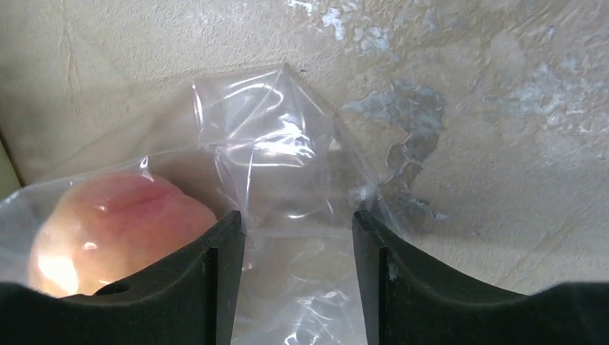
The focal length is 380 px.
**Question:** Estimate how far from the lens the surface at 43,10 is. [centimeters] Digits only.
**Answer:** 16

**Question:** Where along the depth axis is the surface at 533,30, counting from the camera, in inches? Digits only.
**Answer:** 4

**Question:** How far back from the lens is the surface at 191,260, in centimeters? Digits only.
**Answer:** 9

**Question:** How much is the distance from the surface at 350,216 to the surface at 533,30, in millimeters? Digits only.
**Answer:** 87

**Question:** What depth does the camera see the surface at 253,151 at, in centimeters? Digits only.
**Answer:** 15

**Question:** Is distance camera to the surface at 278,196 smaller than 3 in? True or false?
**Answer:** false

